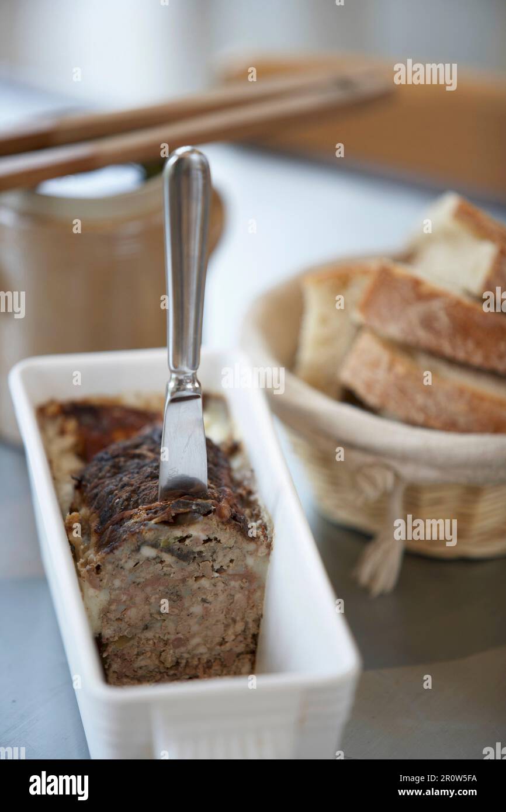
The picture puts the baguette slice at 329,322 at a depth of 29 in.
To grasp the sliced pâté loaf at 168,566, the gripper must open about 3 in.
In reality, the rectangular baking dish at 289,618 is 4 in wide.
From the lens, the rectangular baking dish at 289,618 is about 20 in away.
